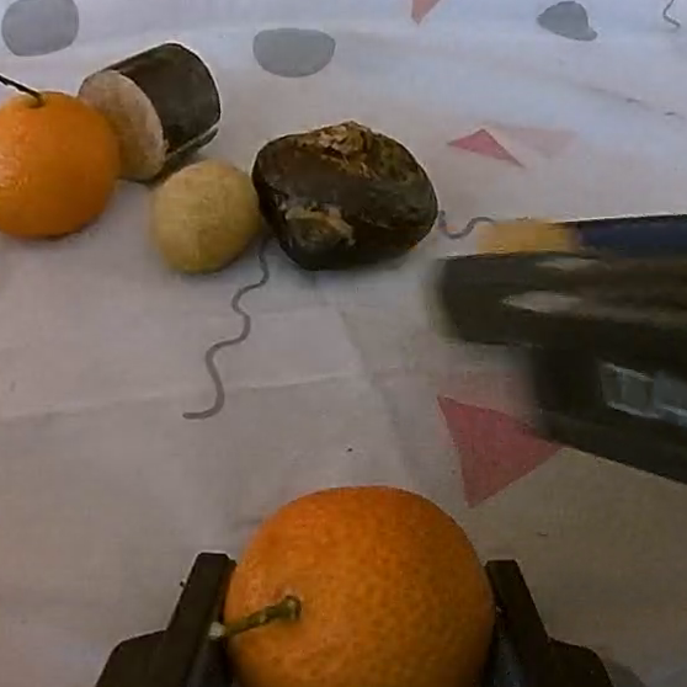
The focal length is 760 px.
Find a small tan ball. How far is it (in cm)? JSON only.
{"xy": [204, 208], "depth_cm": 17.1}
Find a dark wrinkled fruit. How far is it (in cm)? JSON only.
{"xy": [347, 197], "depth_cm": 17.5}
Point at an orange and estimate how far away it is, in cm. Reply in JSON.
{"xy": [382, 653], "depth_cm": 9.1}
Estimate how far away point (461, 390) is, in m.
0.160
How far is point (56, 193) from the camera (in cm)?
17.1
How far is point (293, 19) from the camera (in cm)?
27.6
